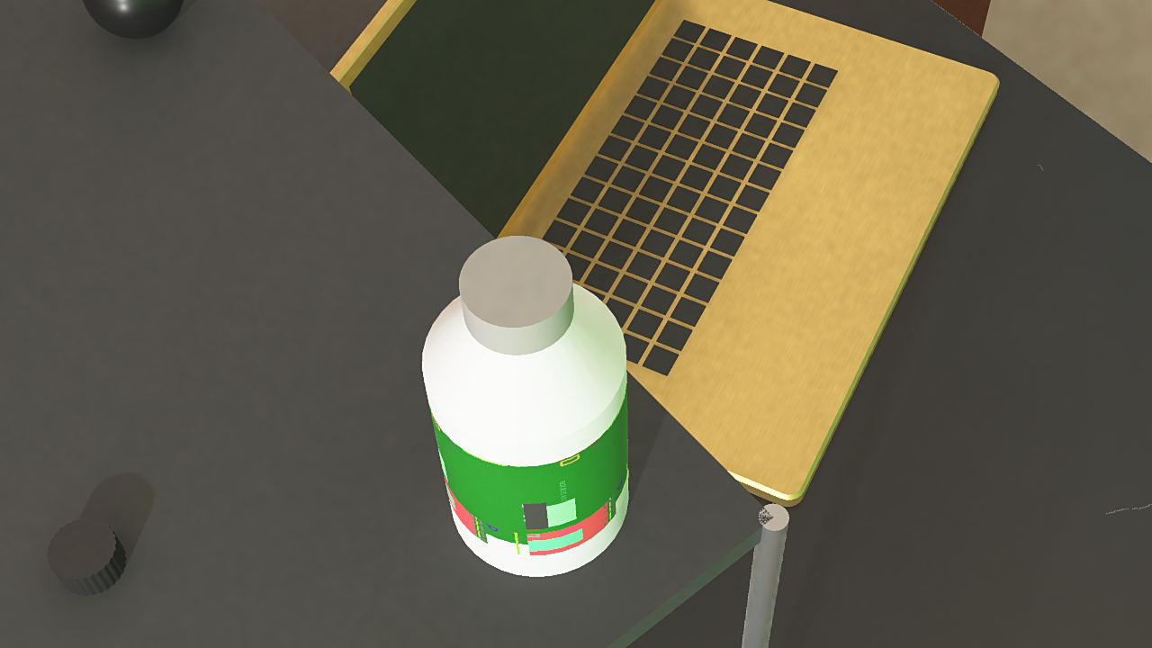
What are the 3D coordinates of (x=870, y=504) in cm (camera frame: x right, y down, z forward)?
(16.2, 9.9, 86.9)

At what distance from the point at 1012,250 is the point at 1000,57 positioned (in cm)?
16.2

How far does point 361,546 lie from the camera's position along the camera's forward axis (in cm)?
50.5

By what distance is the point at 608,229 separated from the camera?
3.173 ft

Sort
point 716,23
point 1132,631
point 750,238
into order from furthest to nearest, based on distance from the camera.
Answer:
point 716,23, point 750,238, point 1132,631

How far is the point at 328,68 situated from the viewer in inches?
42.10

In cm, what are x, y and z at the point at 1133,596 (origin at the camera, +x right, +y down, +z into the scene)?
(29.4, 14.4, 83.3)

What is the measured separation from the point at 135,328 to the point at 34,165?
0.092 m

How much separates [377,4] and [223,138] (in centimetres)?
52.0

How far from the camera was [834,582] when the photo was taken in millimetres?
843

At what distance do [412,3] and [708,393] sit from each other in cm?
27.6

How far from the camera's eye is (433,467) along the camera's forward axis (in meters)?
0.520

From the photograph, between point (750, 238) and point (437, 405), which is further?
point (750, 238)

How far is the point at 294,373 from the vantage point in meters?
0.543

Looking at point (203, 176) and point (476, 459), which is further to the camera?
point (203, 176)

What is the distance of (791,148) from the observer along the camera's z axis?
1.000 meters

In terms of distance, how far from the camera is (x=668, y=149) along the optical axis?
1.001m
